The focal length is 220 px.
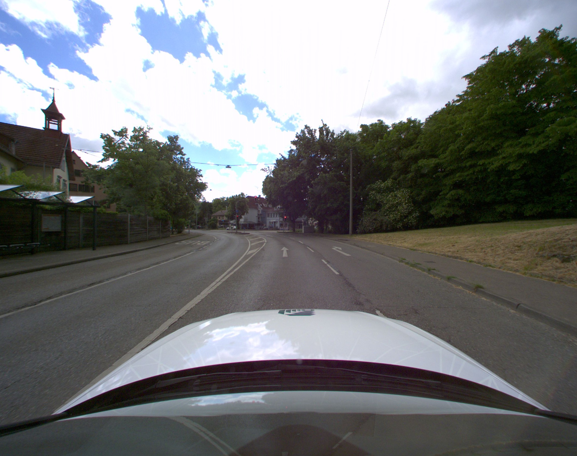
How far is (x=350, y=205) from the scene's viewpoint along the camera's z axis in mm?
25413

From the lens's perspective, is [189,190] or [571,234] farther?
[189,190]

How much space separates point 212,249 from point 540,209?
77.4 ft

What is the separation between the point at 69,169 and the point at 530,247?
4627 cm

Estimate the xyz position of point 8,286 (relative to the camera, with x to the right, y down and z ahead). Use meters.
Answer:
(-6.98, 1.43, 5.70)

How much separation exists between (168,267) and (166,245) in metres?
9.30

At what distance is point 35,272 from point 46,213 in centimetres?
557

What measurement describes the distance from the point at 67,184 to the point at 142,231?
24.0 m

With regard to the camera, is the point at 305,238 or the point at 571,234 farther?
the point at 305,238

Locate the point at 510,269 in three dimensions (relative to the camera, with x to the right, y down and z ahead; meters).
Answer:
(6.60, 1.21, 6.42)

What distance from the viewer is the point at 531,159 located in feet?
55.5

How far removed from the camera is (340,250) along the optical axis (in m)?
12.8

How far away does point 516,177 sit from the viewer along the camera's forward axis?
15.9m

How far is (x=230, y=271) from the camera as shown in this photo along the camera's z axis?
7.51 meters

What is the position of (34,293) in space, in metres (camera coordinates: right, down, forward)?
(-5.85, 1.49, 5.25)

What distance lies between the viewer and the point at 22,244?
9769mm

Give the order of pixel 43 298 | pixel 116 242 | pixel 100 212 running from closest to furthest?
pixel 43 298, pixel 100 212, pixel 116 242

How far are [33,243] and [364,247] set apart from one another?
16413 mm

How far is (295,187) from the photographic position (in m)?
30.9

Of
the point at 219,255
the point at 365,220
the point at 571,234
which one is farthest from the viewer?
the point at 365,220

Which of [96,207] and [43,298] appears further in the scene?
[96,207]

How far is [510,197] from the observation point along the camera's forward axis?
1718cm

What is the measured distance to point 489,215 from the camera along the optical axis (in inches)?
747
